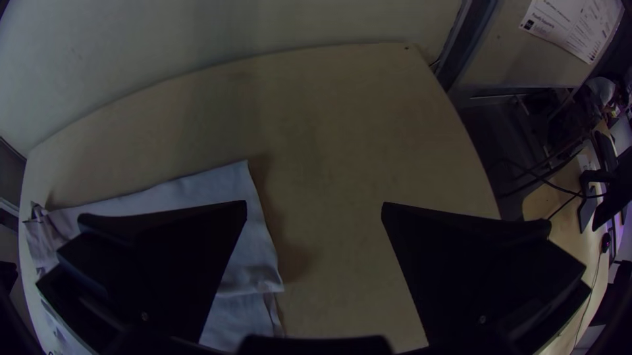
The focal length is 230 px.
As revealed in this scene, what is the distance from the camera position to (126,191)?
0.232m

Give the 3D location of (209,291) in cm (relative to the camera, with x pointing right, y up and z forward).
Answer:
(-4.0, -5.4, 6.7)

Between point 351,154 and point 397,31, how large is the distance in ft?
0.866

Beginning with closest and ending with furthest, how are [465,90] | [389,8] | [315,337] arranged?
[315,337], [389,8], [465,90]

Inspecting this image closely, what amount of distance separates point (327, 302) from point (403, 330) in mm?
92

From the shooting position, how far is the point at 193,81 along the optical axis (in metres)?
0.320

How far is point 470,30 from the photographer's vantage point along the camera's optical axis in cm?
34.7

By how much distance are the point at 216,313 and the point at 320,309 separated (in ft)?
0.360

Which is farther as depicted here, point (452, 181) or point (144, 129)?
point (144, 129)

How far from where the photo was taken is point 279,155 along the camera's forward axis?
261 millimetres

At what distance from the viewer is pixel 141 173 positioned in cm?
24.6

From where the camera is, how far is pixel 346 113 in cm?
28.8

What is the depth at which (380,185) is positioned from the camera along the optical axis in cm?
24.4

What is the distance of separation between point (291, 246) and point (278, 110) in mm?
169

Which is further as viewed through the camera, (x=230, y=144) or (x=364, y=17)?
(x=364, y=17)

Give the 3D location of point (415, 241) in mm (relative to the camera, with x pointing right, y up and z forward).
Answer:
(38, -35, 75)

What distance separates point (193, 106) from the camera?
11.66 inches

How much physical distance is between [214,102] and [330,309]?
30.0 centimetres

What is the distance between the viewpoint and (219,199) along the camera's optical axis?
23.2cm

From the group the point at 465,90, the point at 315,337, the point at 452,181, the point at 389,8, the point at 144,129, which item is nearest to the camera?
the point at 315,337

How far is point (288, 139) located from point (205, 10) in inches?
9.19

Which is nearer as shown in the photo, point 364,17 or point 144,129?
point 144,129

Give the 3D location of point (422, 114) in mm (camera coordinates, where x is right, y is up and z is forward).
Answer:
(151, 49, 289)
